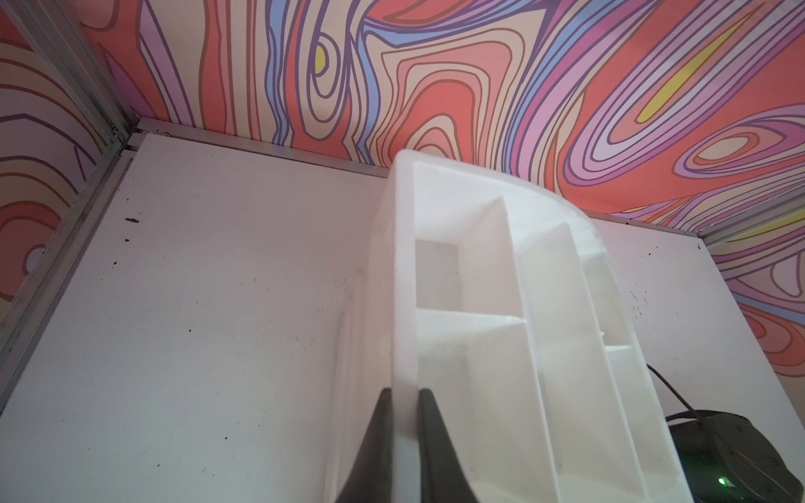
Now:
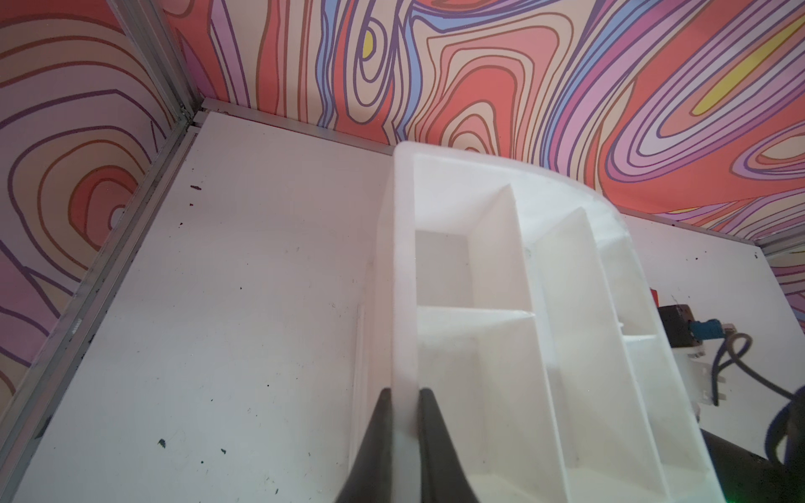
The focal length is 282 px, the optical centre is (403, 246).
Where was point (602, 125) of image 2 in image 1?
[557, 134]
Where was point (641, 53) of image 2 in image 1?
[588, 66]
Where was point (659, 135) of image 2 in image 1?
[609, 141]
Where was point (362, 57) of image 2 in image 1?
[315, 72]
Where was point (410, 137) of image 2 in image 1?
[374, 151]
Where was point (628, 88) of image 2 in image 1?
[579, 99]
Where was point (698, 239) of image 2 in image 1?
[649, 235]
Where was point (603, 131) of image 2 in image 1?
[558, 140]
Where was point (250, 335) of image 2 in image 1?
[203, 382]
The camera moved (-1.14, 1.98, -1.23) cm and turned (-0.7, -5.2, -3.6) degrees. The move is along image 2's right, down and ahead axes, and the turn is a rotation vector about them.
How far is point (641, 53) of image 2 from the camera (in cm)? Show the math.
Same point in image 1: (588, 66)
Lens distortion: small, but non-square pixels can throw off triangulation
Depth ~ 35.6 cm
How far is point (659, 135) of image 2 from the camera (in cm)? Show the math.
Same point in image 1: (609, 141)
Lens distortion: small
Corrected for the turn = (609, 141) rotated by (0.7, 5.2, 3.6) degrees = (659, 144)
Parallax in y = 144 - 135 = 9 px, too small to triangulate
Depth ~ 44.8 cm
